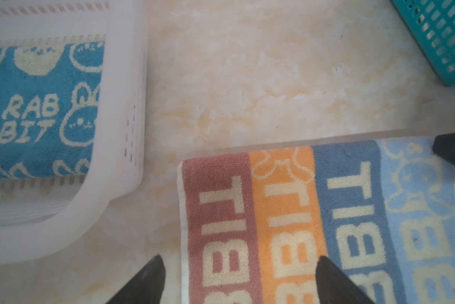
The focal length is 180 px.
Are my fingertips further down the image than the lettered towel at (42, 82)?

Yes

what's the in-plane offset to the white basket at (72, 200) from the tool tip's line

Left by 2.8 inches and up by 1.5 inches

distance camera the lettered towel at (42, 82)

Approx. 7.2 inches

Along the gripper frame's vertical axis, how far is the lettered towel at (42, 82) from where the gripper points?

Up by 2.9 inches

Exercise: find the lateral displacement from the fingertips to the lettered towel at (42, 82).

Left by 7.7 inches

